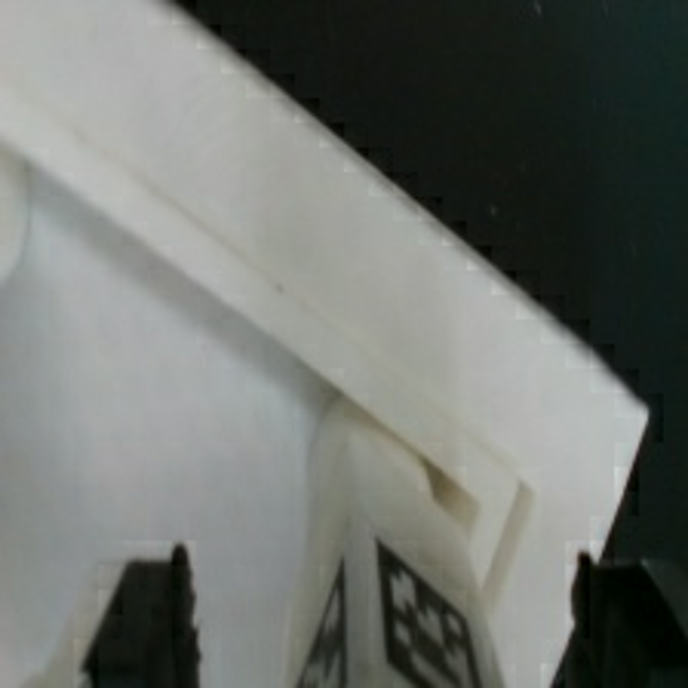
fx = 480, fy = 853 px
1. what's the gap in depth from the spot at <250, 284> to the spot at <621, 305>
roughly 33 millimetres
2. what's the gap in depth from the spot at <545, 520> to the spot at <19, 489>
roughly 21 millimetres
3. How far is the spot at <462, 225> from where the picture was taken?
roughly 131 millimetres
4. Tell me the distance from the camera to the spot at <164, 299>.
roughly 130 millimetres
